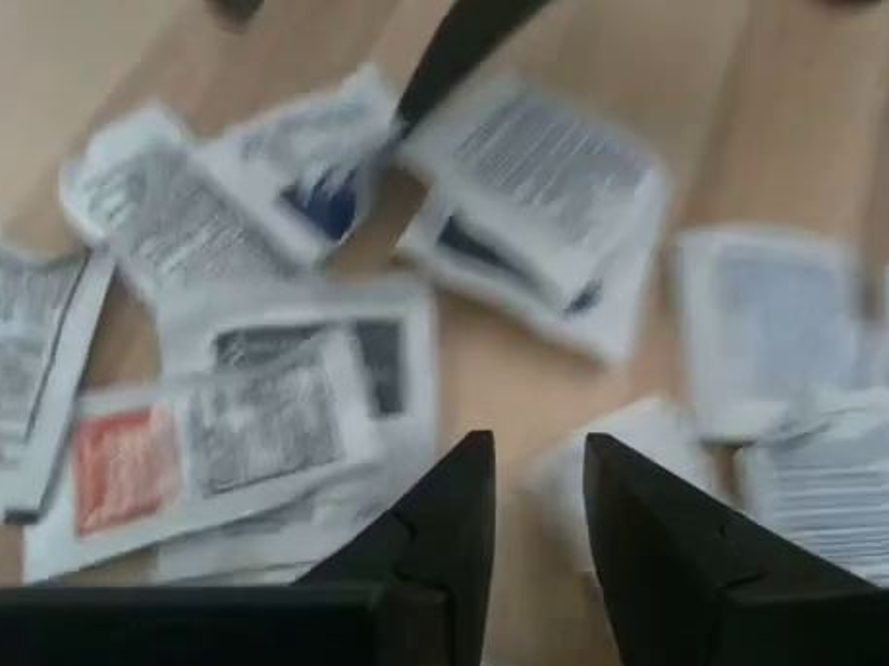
Which half of the picture would contain the thin white packet at (770, 300), right or left, after a flip that keeps the left and right edges where they are?
right
Turn this photo upside down. Is the thin white packet at (770, 300) then to the left or right of the gripper?
left
